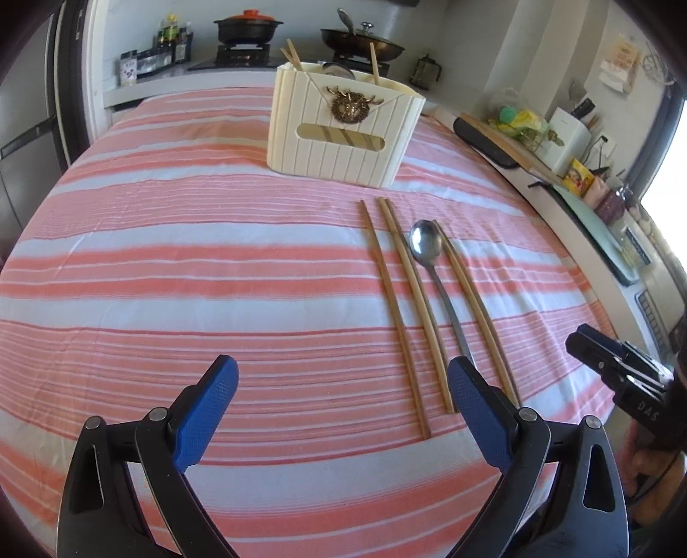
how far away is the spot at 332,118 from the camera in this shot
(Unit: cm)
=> 23.2 centimeters
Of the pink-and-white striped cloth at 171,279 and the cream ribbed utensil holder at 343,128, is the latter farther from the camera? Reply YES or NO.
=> YES
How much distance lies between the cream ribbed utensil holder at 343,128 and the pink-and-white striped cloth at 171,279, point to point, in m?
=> 0.217 meters
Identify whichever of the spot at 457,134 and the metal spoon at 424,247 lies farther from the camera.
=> The spot at 457,134
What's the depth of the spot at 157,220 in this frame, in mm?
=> 198 millimeters
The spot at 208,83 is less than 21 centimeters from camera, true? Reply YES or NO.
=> NO
